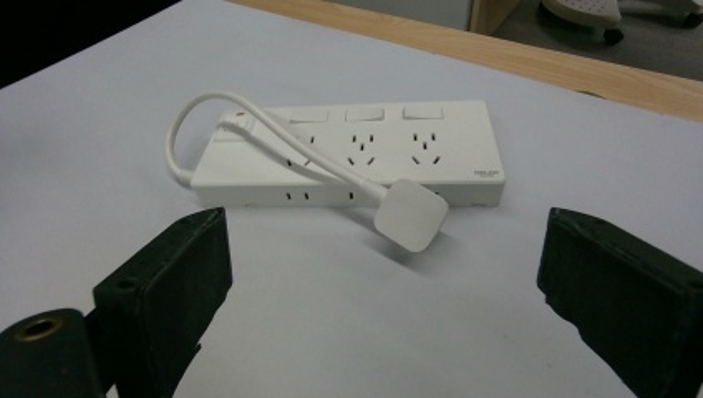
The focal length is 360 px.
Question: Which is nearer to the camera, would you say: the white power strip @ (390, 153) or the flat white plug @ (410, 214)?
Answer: flat white plug

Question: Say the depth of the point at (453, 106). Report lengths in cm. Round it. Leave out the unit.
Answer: 27

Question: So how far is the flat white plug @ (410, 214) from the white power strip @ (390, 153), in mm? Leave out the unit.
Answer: 58

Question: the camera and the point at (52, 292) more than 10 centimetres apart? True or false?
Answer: True

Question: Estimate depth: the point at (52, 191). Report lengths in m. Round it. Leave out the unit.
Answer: 0.30

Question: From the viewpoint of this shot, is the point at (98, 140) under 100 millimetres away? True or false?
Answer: False

